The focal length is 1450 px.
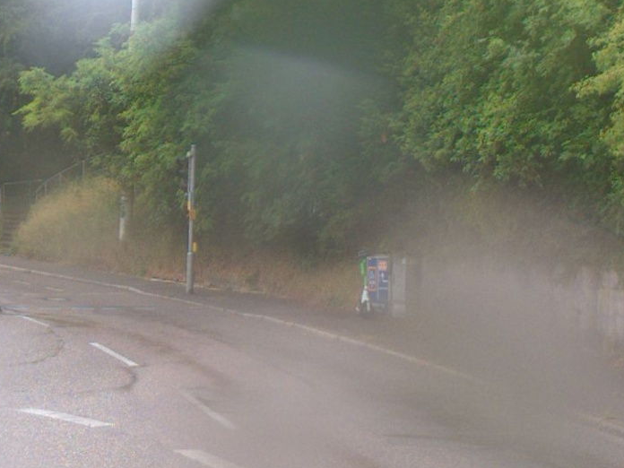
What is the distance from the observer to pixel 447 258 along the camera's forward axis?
25785 mm

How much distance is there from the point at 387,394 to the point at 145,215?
26080mm

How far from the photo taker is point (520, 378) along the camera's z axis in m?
16.9

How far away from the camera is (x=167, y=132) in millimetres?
34825

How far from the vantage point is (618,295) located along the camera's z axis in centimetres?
1984

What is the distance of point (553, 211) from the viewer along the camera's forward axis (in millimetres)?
21412

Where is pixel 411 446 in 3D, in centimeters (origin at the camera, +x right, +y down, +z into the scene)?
(81, 165, 1186)

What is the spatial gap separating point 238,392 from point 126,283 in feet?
67.5

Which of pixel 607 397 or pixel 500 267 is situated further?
pixel 500 267

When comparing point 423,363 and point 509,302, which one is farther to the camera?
point 509,302

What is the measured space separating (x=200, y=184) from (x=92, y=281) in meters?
3.78

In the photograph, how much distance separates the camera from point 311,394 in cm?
1584

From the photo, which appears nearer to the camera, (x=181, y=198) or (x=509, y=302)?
(x=509, y=302)

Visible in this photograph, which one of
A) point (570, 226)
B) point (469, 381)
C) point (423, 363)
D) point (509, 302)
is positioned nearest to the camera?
point (469, 381)

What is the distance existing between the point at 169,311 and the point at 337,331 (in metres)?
6.58

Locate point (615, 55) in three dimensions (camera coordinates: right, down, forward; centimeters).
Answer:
(362, -204, 1788)

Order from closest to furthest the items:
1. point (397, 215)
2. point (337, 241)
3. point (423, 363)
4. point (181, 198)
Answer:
point (423, 363) → point (397, 215) → point (337, 241) → point (181, 198)

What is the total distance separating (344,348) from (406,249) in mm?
6175

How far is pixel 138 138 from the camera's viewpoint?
122 feet

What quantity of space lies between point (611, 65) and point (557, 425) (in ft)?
19.0

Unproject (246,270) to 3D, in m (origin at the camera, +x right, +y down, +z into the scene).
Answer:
(-1.60, 0.85, 35.24)

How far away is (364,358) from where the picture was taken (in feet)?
65.1

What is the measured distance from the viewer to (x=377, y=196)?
27.7m
